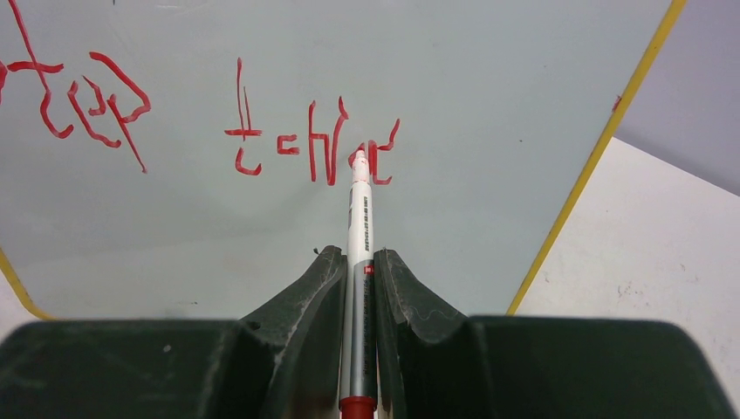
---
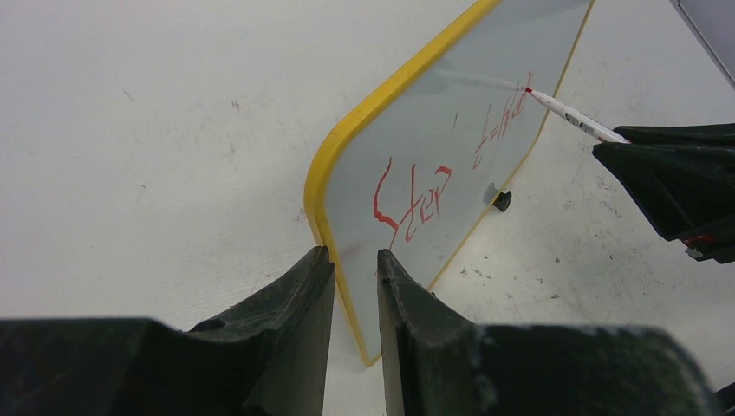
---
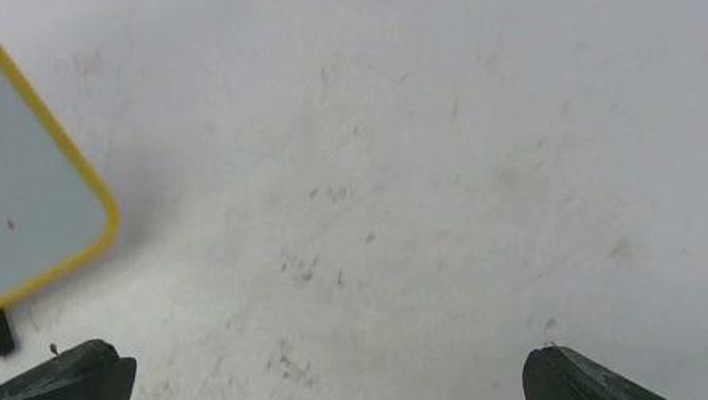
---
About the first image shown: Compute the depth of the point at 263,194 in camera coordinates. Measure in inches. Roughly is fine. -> ~8 inches
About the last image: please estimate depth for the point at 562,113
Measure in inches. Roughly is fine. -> ~16 inches
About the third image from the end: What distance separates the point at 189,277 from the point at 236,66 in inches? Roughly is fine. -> ~6 inches
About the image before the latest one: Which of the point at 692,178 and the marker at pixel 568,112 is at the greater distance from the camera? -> the marker at pixel 568,112
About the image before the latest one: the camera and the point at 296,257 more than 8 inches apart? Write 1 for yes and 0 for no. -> 1
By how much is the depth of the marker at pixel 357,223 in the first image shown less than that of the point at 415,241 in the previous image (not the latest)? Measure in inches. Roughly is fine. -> 4 inches
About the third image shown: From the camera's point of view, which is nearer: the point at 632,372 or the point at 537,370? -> the point at 537,370
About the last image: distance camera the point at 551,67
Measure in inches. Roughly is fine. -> ~17 inches
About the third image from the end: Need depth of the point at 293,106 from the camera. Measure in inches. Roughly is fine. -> ~7 inches
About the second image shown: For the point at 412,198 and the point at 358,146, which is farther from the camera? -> the point at 412,198
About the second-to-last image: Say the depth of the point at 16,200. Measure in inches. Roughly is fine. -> ~14 inches
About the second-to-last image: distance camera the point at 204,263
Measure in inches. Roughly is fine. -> ~14 inches
